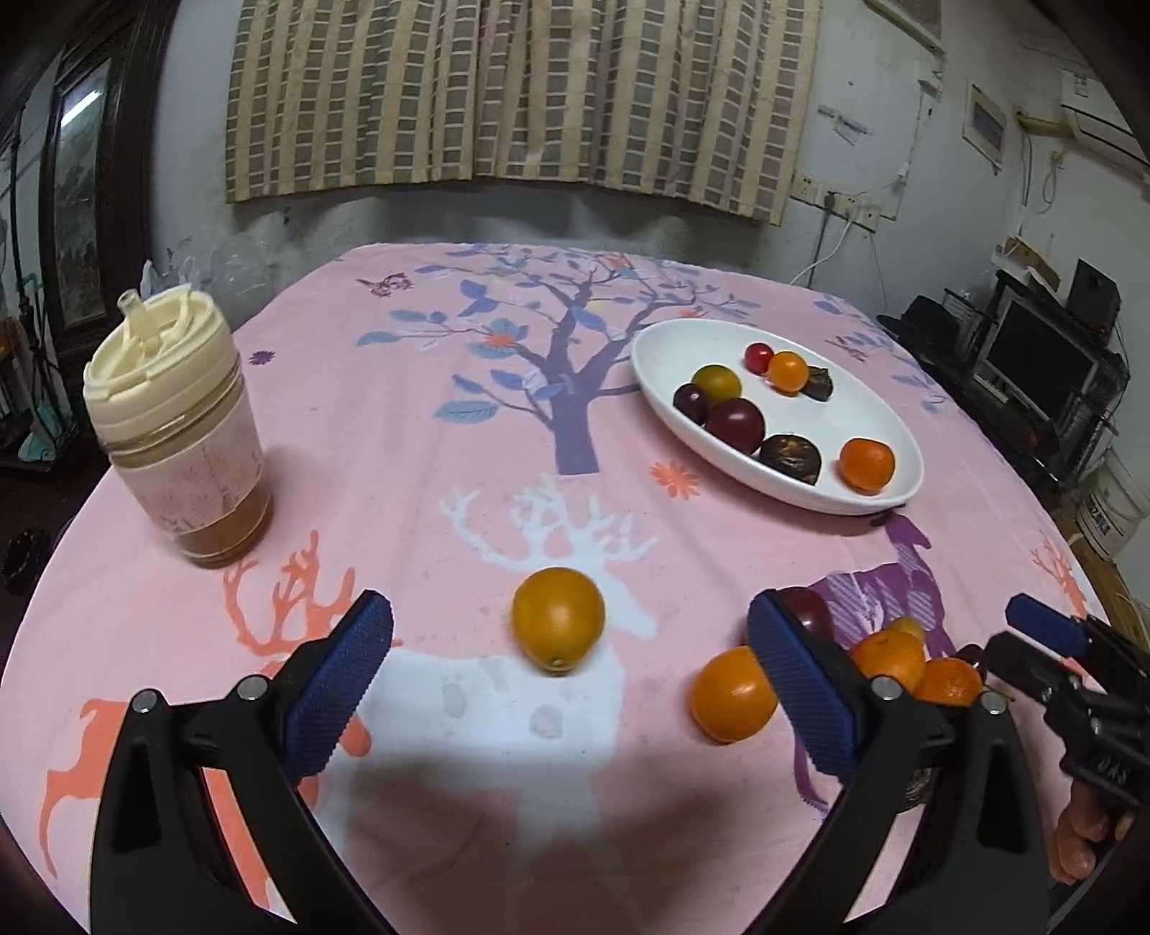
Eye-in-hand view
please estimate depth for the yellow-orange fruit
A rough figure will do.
15 cm.
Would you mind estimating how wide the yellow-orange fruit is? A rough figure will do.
4 cm.
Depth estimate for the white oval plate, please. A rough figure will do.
32 cm.
